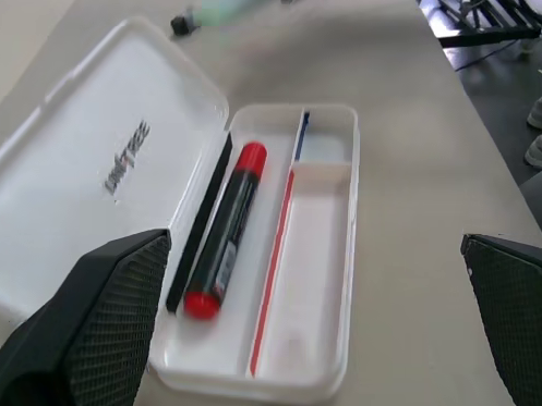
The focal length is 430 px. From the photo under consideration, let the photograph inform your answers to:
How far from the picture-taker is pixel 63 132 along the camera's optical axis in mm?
175

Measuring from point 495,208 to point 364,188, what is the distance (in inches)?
2.91

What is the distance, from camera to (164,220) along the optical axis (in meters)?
0.204

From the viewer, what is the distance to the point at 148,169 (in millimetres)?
207

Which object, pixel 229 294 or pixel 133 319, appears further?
pixel 229 294

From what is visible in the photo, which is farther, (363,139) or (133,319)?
(363,139)

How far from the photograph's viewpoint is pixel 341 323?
0.166 m

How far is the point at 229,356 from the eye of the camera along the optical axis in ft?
0.610

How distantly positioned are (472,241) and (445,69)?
10.96 inches

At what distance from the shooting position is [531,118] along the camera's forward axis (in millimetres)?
1039

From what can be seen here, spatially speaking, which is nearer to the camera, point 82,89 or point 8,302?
point 8,302

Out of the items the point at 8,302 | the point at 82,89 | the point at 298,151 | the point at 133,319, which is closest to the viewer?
the point at 133,319

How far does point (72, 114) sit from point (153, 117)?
4.6 centimetres

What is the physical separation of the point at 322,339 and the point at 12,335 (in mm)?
142

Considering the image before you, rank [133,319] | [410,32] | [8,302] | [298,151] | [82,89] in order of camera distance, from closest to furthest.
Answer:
[133,319]
[8,302]
[82,89]
[298,151]
[410,32]

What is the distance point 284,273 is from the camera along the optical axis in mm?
215

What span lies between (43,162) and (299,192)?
5.32 inches

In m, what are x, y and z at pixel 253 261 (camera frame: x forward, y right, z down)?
(0.224, -0.009, 0.031)

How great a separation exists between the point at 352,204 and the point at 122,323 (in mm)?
165

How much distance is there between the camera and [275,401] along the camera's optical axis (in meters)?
0.167

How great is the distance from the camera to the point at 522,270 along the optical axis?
7.5 cm

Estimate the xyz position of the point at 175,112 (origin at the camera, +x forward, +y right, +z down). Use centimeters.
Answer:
(23.5, -5.1, -4.8)

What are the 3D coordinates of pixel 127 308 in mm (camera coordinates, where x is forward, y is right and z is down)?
(75, -25, 19)
